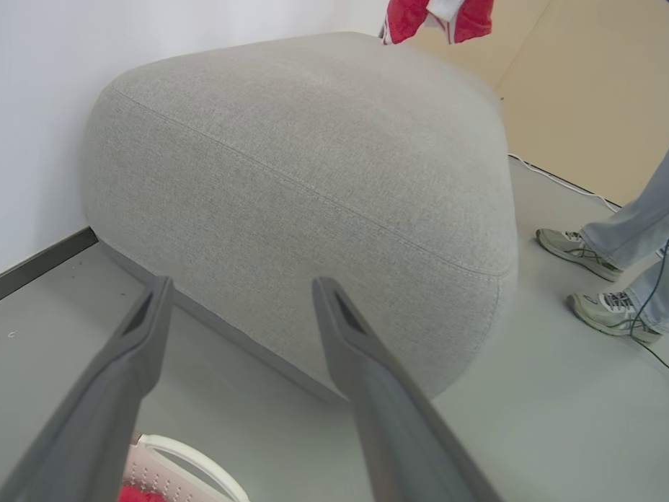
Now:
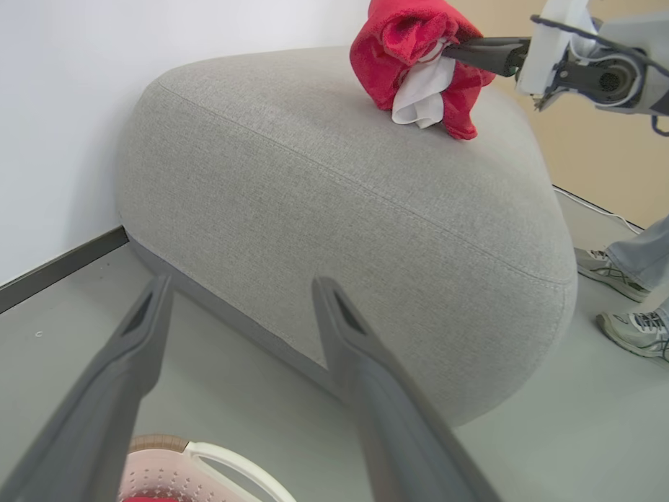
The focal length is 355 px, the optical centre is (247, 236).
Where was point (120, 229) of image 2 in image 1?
[88, 229]
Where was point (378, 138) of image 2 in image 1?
[323, 137]
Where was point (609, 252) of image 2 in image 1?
[583, 233]
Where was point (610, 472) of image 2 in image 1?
[572, 449]
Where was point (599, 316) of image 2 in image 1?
[569, 298]
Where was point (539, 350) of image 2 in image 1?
[476, 339]
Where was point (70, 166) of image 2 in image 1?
[32, 171]
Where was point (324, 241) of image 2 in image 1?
[271, 240]
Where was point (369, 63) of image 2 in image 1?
moved
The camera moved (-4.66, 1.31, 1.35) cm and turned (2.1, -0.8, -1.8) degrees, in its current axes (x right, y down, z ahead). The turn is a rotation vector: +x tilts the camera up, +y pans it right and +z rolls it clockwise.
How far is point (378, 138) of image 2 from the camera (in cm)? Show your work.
Same point in image 1: (323, 137)
Lens distortion: small
Without the rotation = (323, 137) rotated by (-2.1, 0.8, 1.8) degrees = (330, 153)
Shift in x = 330 - 378 = -48 px
Pixels from centre = 330 - 247 = 83 px
Depth = (focal length · move right - pixels from centre · move ahead) / shift = (355 · (-4.66) - 83 · 1.35) / (-48) = (-1654.3 - 112.05) / (-48) = -1766.35 / (-48) = 36.8 cm
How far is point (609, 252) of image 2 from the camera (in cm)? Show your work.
Same point in image 1: (583, 233)
Lens distortion: too large to triangulate
Estimated depth ≈ 101.7 cm
